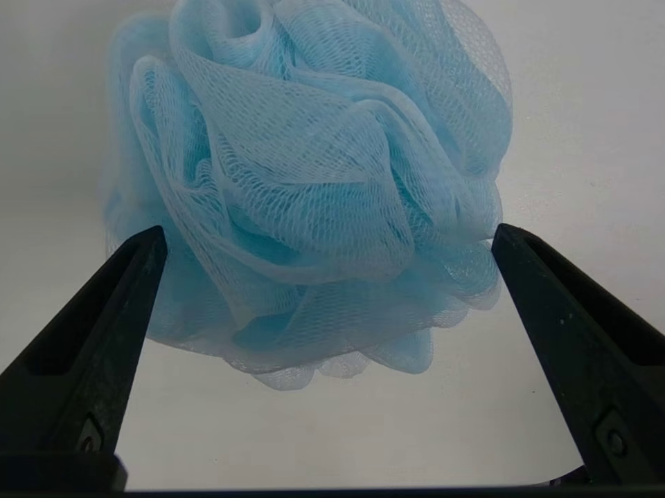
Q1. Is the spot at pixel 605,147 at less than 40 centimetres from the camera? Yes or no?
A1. Yes.

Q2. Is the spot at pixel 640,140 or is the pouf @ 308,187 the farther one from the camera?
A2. spot at pixel 640,140

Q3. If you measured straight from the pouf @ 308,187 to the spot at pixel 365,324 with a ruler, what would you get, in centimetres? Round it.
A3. 5

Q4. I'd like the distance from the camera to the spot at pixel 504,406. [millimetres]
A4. 257

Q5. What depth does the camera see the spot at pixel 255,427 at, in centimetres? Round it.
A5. 25

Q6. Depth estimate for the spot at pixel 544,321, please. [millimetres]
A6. 106

